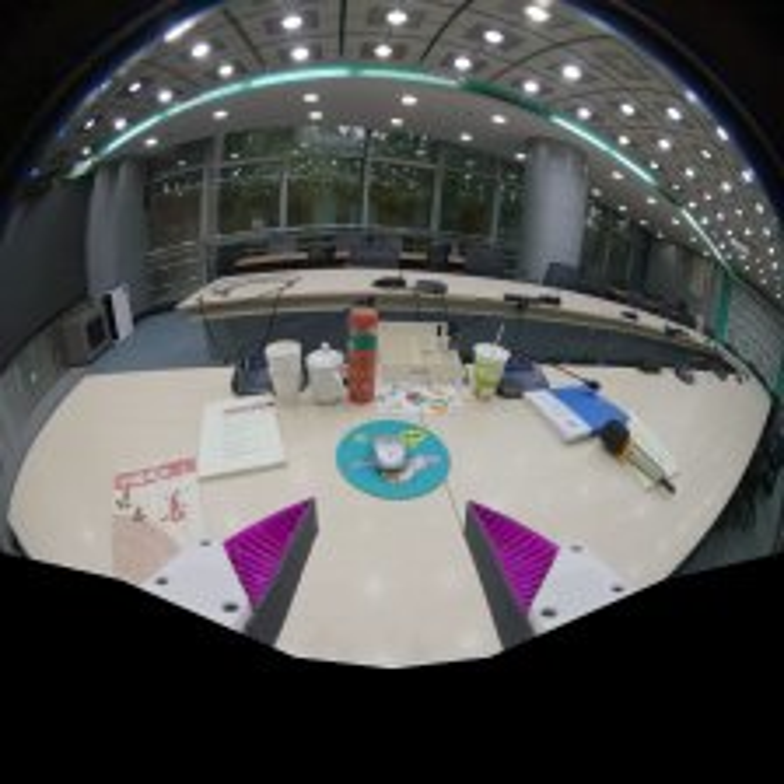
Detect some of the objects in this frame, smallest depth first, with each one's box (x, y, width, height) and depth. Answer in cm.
computer mouse: [374, 438, 32, 34]; 55.1 cm
black microphone: [602, 420, 74, 74]; 57.2 cm
round teal mouse pad: [336, 420, 116, 80]; 57.7 cm
white notebook: [200, 396, 84, 84]; 58.1 cm
white ceramic mug: [304, 343, 42, 59]; 66.3 cm
red thermos bottle: [346, 308, 32, 94]; 66.7 cm
white paper cup: [472, 343, 39, 56]; 70.8 cm
sticker sheet: [378, 382, 84, 31]; 77.4 cm
beige box: [378, 322, 84, 60]; 85.4 cm

